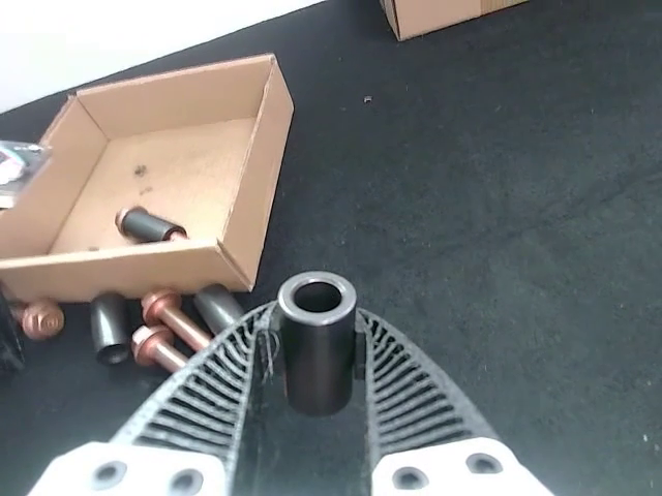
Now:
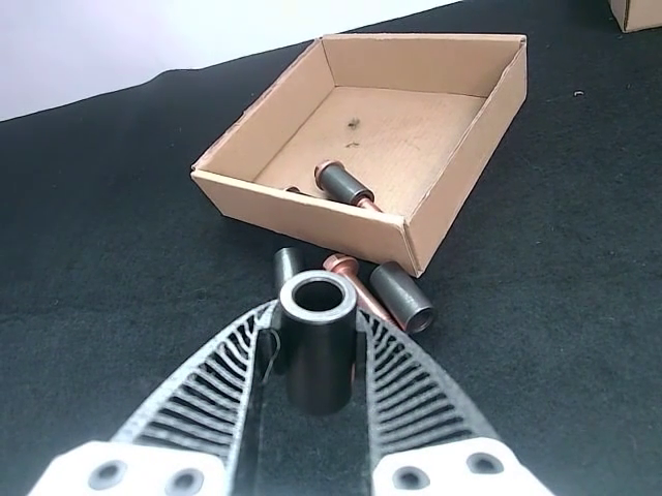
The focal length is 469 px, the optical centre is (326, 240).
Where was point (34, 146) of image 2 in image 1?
out of view
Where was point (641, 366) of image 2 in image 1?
[434, 337]
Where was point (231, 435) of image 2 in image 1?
on the gripper
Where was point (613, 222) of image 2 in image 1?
[403, 212]
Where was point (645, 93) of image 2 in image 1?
[420, 93]
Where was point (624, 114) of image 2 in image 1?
[404, 114]
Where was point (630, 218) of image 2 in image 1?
[415, 206]
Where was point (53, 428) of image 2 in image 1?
out of view
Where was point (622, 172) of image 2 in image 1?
[406, 166]
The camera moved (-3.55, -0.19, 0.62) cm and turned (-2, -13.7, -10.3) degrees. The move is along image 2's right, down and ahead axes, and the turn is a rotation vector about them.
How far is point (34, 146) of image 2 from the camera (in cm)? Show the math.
Match in image 1: out of view, so can't triangulate
Depth by eye ≈ 51.5 cm
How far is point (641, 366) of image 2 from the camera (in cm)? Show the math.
Match in image 1: (434, 337)
Lens distortion: small
Without the rotation = (434, 337) rotated by (2, 13.7, 10.3) degrees = (539, 357)
Shift in x = 539 - 641 = -102 px
Pixels from centre = 539 - 326 = 213 px
Depth = (focal length × move right - pixels from centre × move ahead) / shift = (469 × (-3.55) - 213 × 0.62) / (-102) = (-1664.95 - 132.06) / (-102) = -1797.01 / (-102) = 17.6 cm
